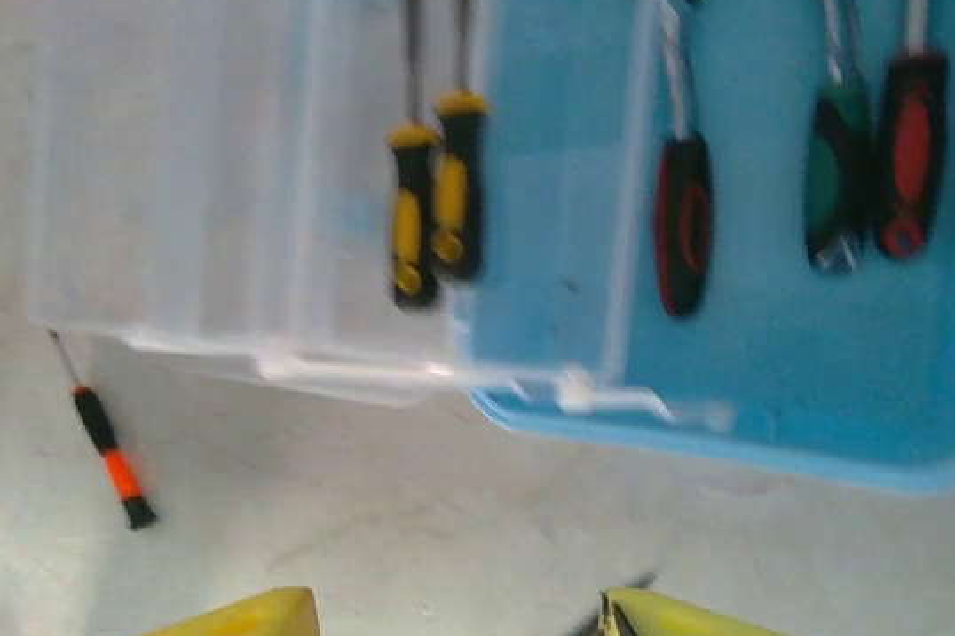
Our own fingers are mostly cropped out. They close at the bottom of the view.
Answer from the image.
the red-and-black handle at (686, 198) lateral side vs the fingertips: right
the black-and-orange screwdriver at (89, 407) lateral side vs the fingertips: left
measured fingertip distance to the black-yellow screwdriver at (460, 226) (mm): 146
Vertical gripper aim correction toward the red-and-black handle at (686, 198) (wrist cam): up
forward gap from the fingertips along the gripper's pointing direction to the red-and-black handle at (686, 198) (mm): 187
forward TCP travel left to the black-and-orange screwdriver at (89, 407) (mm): 290
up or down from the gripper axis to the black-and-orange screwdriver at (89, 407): down
